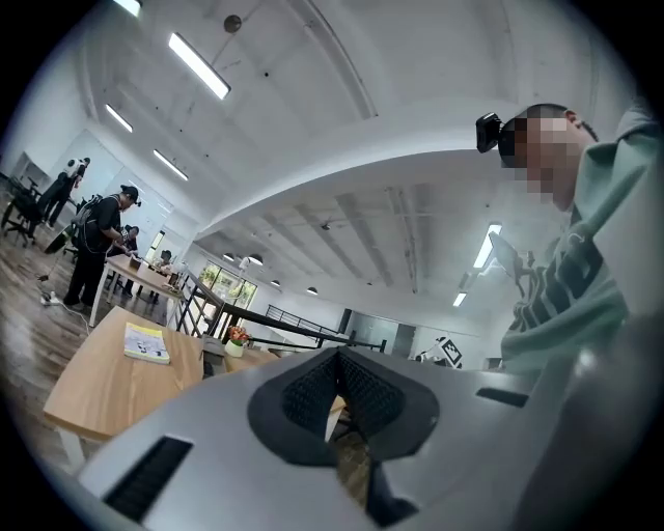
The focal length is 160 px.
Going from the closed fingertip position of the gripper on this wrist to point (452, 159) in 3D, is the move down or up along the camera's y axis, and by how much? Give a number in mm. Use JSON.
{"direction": "up", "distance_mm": 665}

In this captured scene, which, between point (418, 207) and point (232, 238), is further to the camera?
point (232, 238)

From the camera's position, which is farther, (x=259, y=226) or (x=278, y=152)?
(x=259, y=226)

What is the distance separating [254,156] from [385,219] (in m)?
3.195

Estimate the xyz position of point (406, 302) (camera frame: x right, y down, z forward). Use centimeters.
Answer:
(294.8, 135.9, 598.7)

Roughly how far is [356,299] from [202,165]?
755.1cm

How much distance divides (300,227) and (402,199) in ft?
11.380

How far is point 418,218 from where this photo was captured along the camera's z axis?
8.954ft

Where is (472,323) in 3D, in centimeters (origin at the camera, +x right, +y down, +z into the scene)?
(481.4, 187.8, 423.0)

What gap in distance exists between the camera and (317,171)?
1238 mm

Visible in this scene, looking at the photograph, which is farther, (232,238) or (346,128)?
(232,238)

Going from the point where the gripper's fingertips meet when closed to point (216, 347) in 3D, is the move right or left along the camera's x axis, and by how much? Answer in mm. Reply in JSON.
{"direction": "left", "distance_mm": 624}

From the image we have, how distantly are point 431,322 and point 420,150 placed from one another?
6.006 meters

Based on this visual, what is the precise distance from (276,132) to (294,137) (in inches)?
13.76

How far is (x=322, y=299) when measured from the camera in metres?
7.902

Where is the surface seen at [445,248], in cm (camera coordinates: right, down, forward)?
(254.3, -47.2, 311.5)

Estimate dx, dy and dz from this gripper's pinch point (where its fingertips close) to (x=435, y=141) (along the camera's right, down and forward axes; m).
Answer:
(0.620, -0.845, 0.599)

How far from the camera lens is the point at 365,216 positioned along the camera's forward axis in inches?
135.01

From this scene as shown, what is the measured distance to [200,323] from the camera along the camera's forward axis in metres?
6.214

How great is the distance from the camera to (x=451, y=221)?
2.430 meters

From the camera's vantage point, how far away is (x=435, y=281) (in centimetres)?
453.0

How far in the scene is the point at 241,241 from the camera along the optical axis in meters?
6.952

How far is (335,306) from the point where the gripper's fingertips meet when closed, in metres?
7.667

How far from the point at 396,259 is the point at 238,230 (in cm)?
641.6

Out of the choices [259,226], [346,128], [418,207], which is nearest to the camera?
[346,128]

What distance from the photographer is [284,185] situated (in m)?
1.499

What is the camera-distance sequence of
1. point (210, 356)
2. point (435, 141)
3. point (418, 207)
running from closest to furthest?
1. point (210, 356)
2. point (435, 141)
3. point (418, 207)
